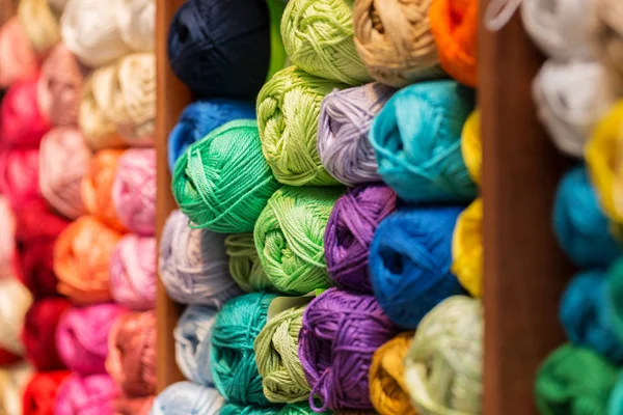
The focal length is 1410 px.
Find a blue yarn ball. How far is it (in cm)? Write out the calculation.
Pixel: (413, 263)
Endpoints: (400, 325), (427, 206)
Size in pixels = sqrt((427 - 400)^2 + (325 - 206)^2) = 122 px
Physical size: about 6.8 cm
Distance = focal length * physical size / size in pixels = 1410 * 6.8 / 122 = 78.6 cm
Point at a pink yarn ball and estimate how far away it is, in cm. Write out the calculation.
Pixel: (136, 190)
Endpoints: (135, 148), (136, 232)
Size in pixels = sqrt((136 - 135)^2 + (232 - 148)^2) = 84 px
Physical size: about 6.5 cm
Distance = focal length * physical size / size in pixels = 1410 * 6.5 / 84 = 109.1 cm
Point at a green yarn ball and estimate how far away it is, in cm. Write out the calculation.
Pixel: (294, 126)
Endpoints: (290, 66), (297, 185)
Size in pixels = sqrt((297 - 290)^2 + (185 - 66)^2) = 119 px
Physical size: about 7.6 cm
Distance = focal length * physical size / size in pixels = 1410 * 7.6 / 119 = 90.1 cm
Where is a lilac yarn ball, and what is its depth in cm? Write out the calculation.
Pixel: (342, 348)
Endpoints: (332, 409), (350, 293)
Size in pixels = sqrt((350 - 332)^2 + (409 - 293)^2) = 117 px
Physical size: about 7.0 cm
Distance = focal length * physical size / size in pixels = 1410 * 7.0 / 117 = 84.4 cm
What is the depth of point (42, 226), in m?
1.216
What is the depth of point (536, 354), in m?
0.732
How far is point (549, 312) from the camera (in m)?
0.733
